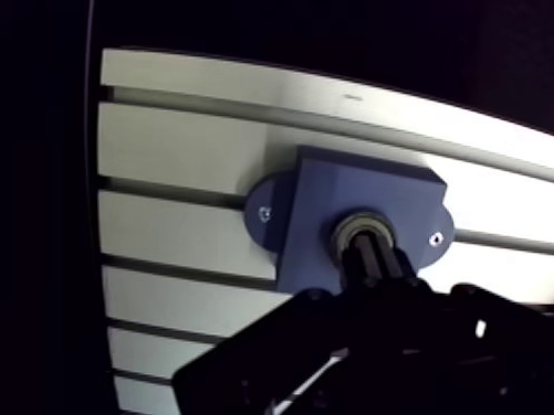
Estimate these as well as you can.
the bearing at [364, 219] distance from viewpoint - 7.9in
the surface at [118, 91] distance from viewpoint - 8.2in
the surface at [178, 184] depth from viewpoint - 8.8in
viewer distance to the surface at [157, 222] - 9.2in
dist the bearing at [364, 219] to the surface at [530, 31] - 5.7in
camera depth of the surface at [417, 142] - 8.7in
